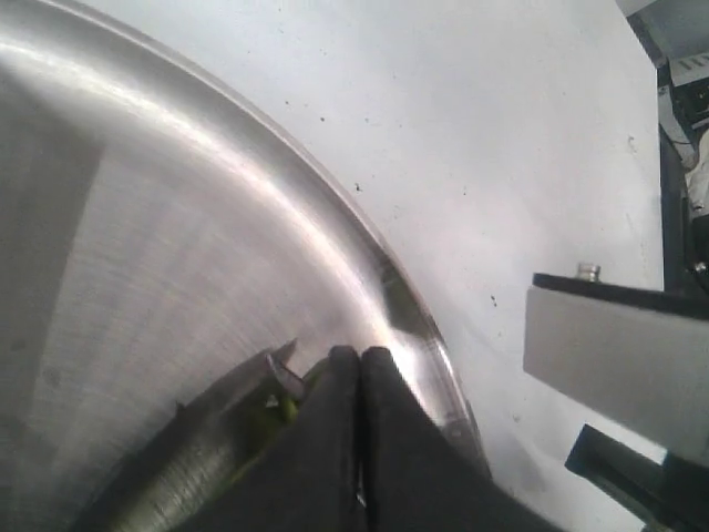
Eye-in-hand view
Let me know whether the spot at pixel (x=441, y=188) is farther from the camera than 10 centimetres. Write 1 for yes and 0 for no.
1
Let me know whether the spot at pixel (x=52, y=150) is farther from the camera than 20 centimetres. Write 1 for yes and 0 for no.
0
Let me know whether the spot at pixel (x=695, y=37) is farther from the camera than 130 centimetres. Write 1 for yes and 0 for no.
1
